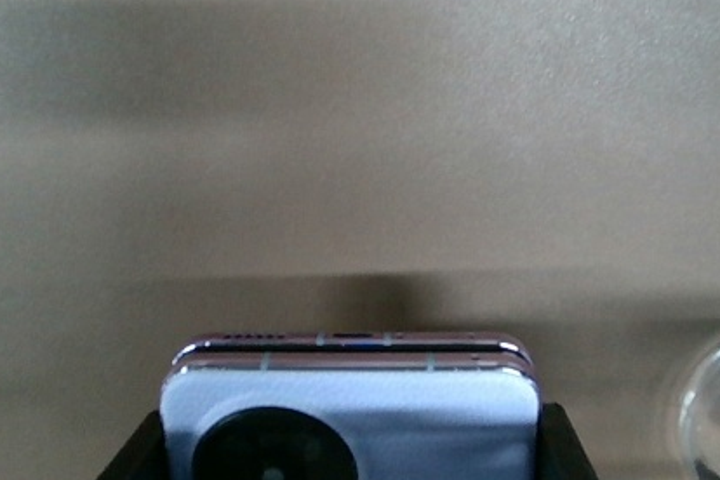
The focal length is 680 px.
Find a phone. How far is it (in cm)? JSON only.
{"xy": [352, 465], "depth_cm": 13.1}
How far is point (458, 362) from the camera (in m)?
0.13
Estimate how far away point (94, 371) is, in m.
0.18
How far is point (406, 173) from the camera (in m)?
0.18
